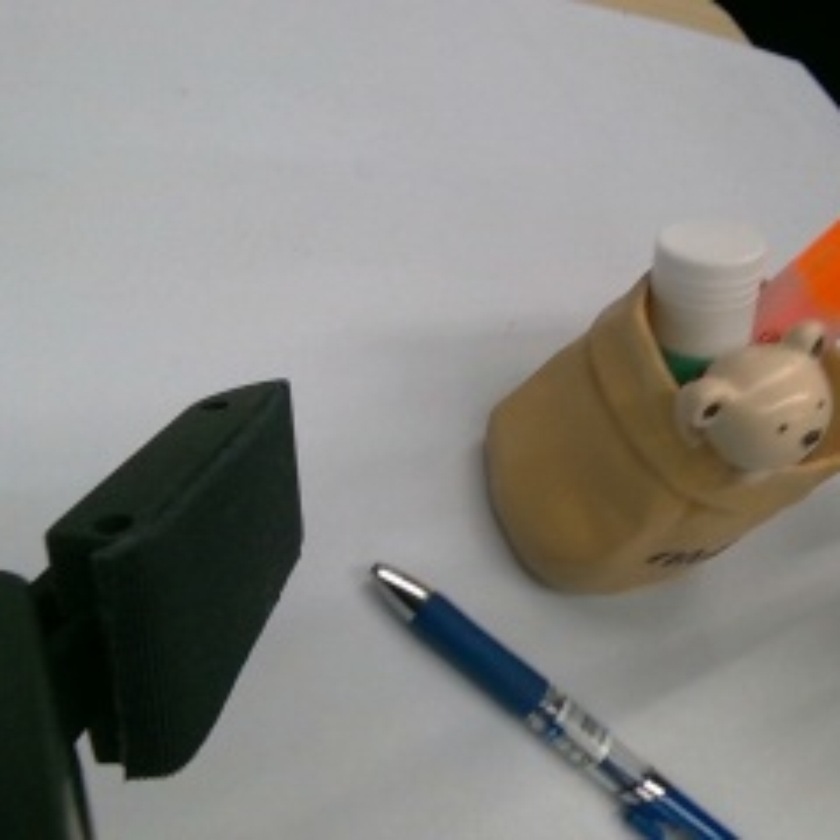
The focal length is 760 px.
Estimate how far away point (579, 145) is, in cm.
35.7
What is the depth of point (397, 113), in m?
0.30
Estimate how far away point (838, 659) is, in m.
0.27
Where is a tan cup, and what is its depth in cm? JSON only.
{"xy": [621, 502], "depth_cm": 19.0}
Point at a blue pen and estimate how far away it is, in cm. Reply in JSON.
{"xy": [435, 617], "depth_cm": 19.0}
